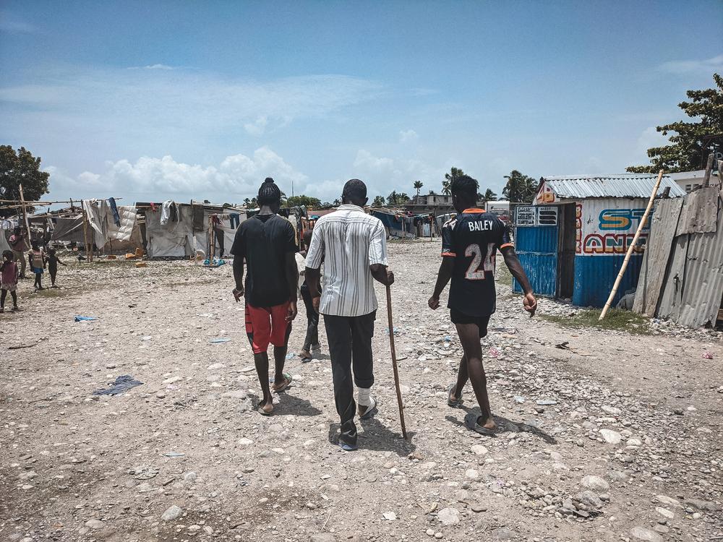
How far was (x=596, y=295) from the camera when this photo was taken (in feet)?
27.3

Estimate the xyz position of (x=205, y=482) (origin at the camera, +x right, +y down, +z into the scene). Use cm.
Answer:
(-98, 133, 288)

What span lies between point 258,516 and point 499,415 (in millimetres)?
2113

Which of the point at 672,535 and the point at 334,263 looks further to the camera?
the point at 334,263

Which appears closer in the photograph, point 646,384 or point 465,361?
point 465,361

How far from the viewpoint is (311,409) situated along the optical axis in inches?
156

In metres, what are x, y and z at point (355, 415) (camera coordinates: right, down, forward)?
(-0.05, 1.16, 3.67)

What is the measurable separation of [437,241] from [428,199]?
2440cm

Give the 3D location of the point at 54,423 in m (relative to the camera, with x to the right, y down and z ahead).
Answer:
(-2.52, 1.25, 3.77)

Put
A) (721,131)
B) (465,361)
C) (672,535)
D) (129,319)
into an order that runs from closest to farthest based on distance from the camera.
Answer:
1. (672,535)
2. (465,361)
3. (129,319)
4. (721,131)

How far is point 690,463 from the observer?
302 centimetres

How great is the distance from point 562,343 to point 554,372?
121 cm

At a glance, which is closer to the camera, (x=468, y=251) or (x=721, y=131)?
(x=468, y=251)

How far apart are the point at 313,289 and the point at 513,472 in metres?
1.85

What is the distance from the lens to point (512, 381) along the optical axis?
4.56 metres

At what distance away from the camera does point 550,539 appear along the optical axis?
2.32m

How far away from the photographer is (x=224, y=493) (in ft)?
9.07

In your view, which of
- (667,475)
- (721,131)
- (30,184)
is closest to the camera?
(667,475)

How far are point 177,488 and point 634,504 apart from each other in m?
2.67

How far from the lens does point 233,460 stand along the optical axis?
3.15 m

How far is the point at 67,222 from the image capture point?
25188 mm

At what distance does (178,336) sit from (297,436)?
3868 millimetres

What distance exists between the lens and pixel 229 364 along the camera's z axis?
17.2 feet
